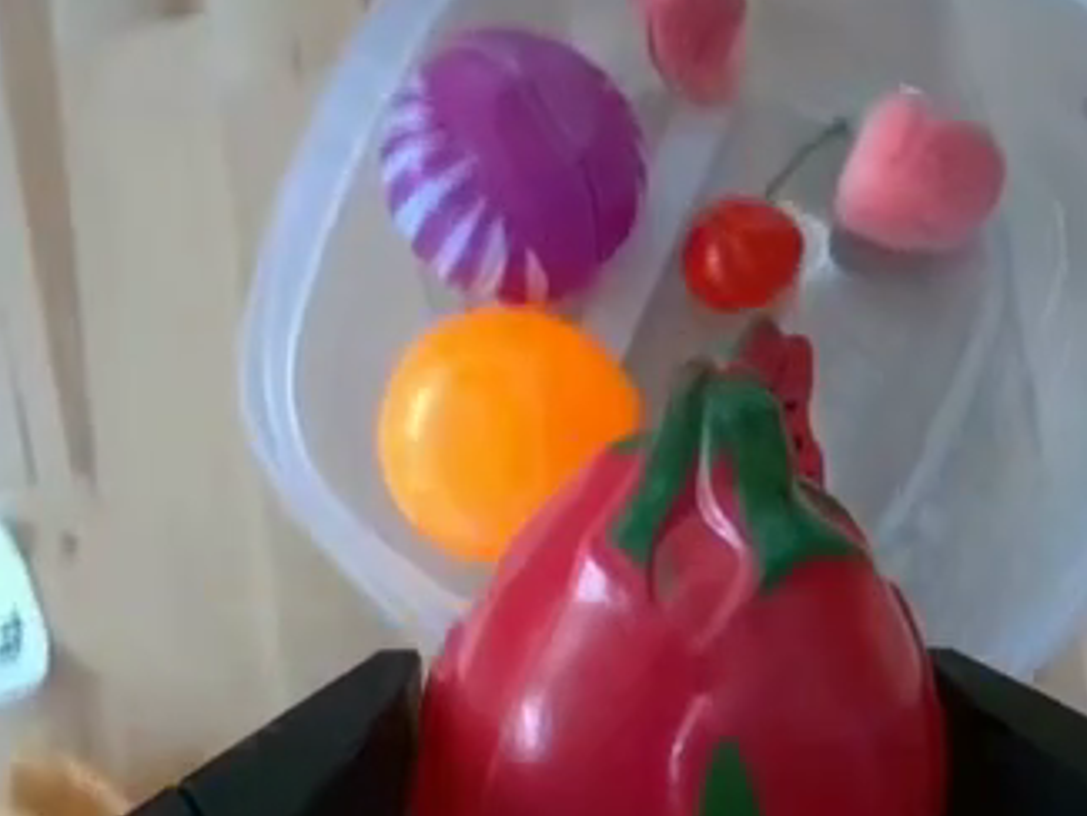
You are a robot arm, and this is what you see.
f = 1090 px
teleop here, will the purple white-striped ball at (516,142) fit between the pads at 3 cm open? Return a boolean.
false
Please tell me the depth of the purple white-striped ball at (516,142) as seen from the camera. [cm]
20.2 cm
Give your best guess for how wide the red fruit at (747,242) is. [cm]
2.3 cm
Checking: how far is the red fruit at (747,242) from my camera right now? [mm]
216 mm
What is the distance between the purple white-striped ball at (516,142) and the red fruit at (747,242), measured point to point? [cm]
4.9 cm
